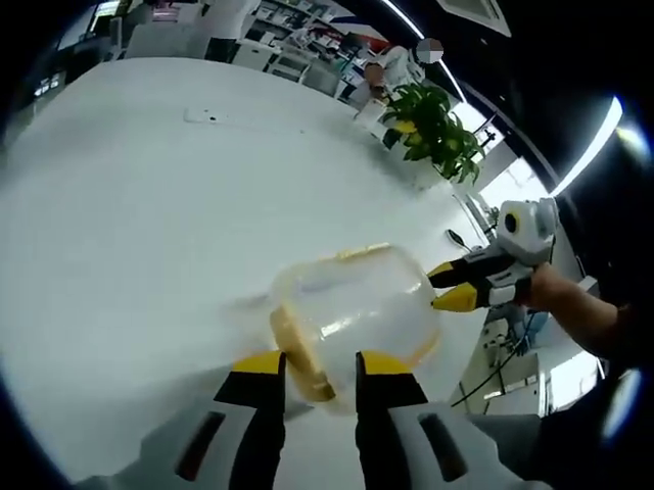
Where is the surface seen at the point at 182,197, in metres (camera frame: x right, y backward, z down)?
(-0.156, -0.195, -0.061)

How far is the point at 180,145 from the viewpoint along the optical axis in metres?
0.228

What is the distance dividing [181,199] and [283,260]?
135 millimetres

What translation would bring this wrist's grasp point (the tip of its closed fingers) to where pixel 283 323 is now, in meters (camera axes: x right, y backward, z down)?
(-0.022, -0.001, -0.008)

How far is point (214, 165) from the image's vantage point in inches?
9.62

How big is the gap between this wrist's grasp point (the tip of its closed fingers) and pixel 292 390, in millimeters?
81

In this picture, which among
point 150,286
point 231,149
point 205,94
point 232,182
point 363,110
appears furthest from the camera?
point 363,110

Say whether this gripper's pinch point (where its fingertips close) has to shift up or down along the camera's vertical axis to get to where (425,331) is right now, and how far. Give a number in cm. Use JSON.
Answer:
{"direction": "down", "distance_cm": 2.2}

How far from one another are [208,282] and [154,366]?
0.091 metres

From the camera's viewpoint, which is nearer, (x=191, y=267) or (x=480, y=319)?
(x=191, y=267)

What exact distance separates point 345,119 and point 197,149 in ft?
2.164

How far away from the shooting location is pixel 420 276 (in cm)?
20.6

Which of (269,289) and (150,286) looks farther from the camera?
(269,289)

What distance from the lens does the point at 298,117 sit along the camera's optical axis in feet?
1.597

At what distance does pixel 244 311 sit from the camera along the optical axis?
177 millimetres

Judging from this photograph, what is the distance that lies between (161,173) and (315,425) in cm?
31.5

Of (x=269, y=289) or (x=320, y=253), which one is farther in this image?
(x=320, y=253)

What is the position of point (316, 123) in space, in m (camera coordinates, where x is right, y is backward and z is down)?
(-0.023, -0.528, -0.362)

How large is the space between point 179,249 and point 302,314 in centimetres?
13.4

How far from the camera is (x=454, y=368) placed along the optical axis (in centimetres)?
29.9

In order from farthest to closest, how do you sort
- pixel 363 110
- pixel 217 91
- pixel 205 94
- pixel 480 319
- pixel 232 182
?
pixel 363 110
pixel 480 319
pixel 217 91
pixel 205 94
pixel 232 182

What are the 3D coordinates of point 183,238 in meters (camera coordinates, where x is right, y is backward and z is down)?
(-0.136, -0.176, -0.014)

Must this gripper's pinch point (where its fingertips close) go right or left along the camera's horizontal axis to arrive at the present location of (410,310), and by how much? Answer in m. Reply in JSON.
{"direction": "right", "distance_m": 0.078}

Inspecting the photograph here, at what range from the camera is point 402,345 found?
0.156 metres

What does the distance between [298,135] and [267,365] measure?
1.486 ft

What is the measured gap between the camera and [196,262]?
0.173 metres

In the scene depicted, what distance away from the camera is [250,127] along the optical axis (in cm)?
34.2
